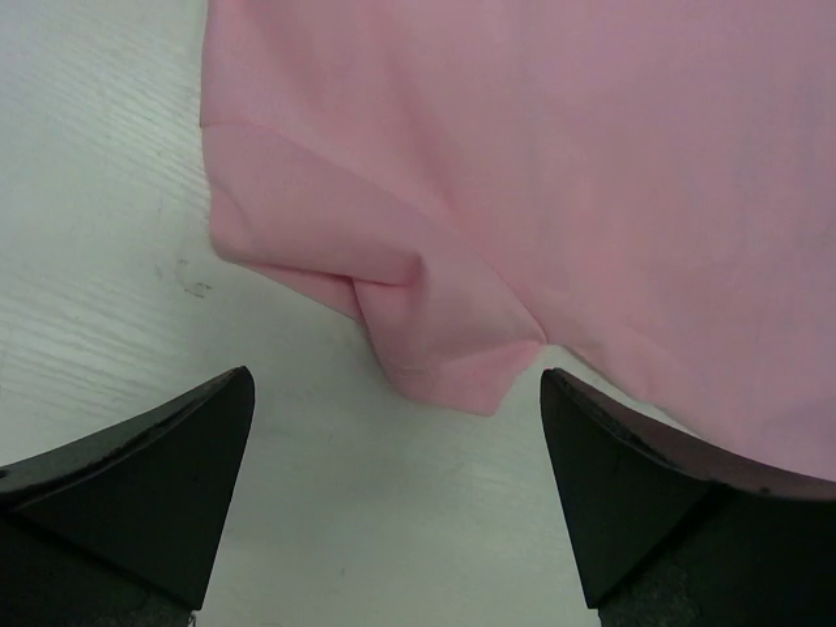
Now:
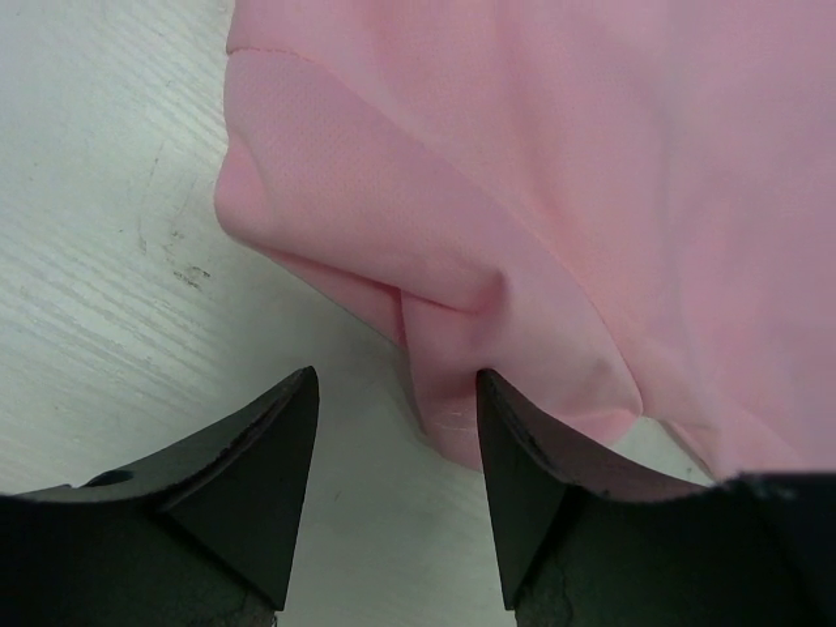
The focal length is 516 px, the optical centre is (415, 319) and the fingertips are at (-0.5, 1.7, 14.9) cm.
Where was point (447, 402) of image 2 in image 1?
[401, 356]
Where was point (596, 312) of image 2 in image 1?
[496, 276]
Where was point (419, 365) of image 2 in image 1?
[375, 330]
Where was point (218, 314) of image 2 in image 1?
[220, 314]
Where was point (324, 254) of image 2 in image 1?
[295, 261]
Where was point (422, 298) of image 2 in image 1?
[368, 281]
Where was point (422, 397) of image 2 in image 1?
[382, 354]
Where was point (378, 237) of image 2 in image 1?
[330, 245]
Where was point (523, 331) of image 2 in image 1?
[442, 293]
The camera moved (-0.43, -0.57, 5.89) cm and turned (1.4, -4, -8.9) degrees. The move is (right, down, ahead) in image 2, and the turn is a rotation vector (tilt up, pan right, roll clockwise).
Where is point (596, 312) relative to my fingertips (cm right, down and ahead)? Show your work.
In image 1: (496, 276)
Lens distortion: small
With the camera's turn undone = (496, 276) rotated by (-1.4, 4, 8.9) degrees = (538, 304)
Parallax in x = 538 - 596 = -58 px
Pixels from centre = 538 - 415 = 123 px
Depth = (focal length * move right - pixels from centre * move ahead) / parallax = (516 * (-0.43) - 123 * 5.89) / (-58) = (-221.88 - 724.47) / (-58) = -946.35 / (-58) = 16.3 cm
Right of the camera = (x - centre x) * depth / focal length = (596 - 415) * 16.3 / 516 = 5.7 cm
Down from the camera = (y - centre y) * depth / focal length = (312 - 319) * 16.3 / 516 = -0.2 cm
Offset = (right, down, depth) - fingertips = (5.7, -0.2, 16.3) - (-0.5, 1.7, 14.9) = (6.2, -1.9, 1.4) cm
If I closed now, would that point be between the fingertips? no
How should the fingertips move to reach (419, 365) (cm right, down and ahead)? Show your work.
In image 1: (375, 330)
Lens distortion: small
With the camera's turn undone = (375, 330) rotated by (-1.4, 4, 8.9) degrees = (409, 339)
Parallax in y = 339 - 365 = -26 px
Pixels from centre = 339 - 319 = 20 px
Depth = (focal length * move down - pixels from centre * move ahead) / parallax = (516 * (-0.57) - 20 * 5.89) / (-26) = (-294.12 - 117.8) / (-26) = -411.92 / (-26) = 15.8 cm
Right of the camera = (x - centre x) * depth / focal length = (419 - 415) * 15.8 / 516 = 0.1 cm
Down from the camera = (y - centre y) * depth / focal length = (365 - 319) * 15.8 / 516 = 1.4 cm
Offset = (right, down, depth) - fingertips = (0.1, 1.4, 15.8) - (-0.5, 1.7, 14.9) = (0.6, -0.3, 0.9) cm
If I closed now, would that point be between the fingertips? maybe
